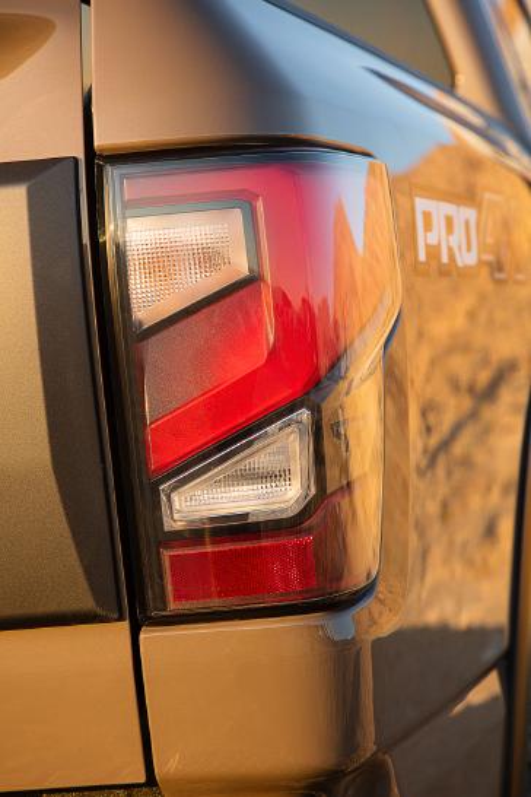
- the lower red reflector lens at (239, 570) camera distance: 1.6 m
- true distance the tail light housing at (251, 372) to the lower red reflector lens at (239, 570): 0.2 m
- viewer distance to the white reverse light lens at (247, 479): 1.6 m
- depth reading for the point at (210, 543): 1.6 m
- the tail light bezel camera distance: 1.6 m
- the tail light housing range from camera: 1.6 m
- the point at (382, 567) range from camera: 1.6 m
- estimated depth of the point at (105, 158): 1.6 m
